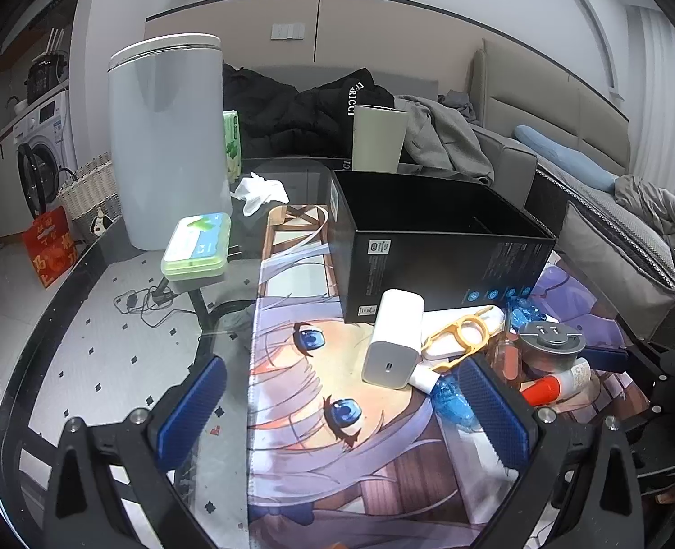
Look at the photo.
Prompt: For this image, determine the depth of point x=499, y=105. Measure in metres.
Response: 1.103 m.

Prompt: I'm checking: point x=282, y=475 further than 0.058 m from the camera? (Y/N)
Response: Y.

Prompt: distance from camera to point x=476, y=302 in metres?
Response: 0.203 m.

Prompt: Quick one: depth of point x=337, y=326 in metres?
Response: 0.192 m.

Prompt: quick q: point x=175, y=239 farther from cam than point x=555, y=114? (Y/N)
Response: N.

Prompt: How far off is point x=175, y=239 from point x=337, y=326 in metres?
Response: 0.150 m.

